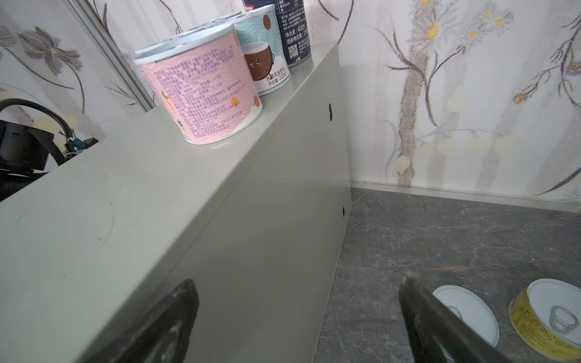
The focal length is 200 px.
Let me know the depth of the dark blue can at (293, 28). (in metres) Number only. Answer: 0.240
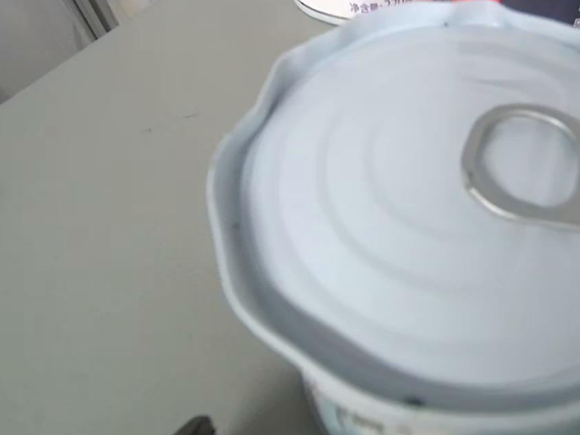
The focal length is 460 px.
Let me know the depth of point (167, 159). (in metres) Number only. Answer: 0.167
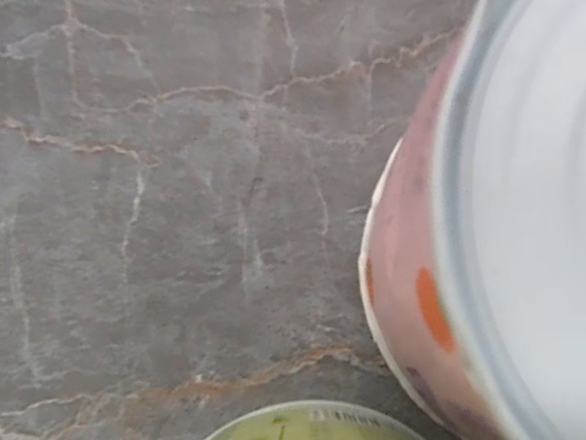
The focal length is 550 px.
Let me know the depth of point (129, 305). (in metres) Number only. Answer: 0.113
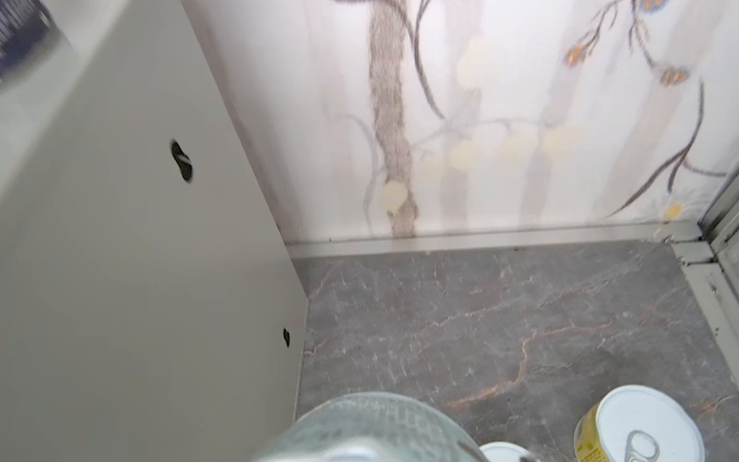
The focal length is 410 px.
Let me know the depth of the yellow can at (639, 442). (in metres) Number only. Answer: 0.320
